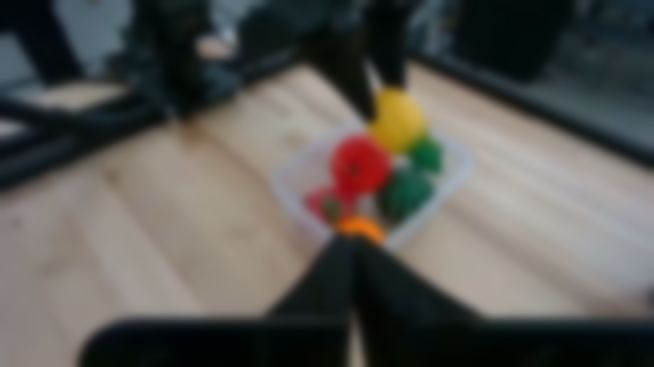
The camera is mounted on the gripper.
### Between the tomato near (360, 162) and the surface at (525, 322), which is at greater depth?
tomato near (360, 162)

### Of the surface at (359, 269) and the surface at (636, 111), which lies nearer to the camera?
surface at (359, 269)

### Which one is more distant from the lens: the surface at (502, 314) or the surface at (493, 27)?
surface at (493, 27)

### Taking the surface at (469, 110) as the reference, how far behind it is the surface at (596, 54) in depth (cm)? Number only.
201.2

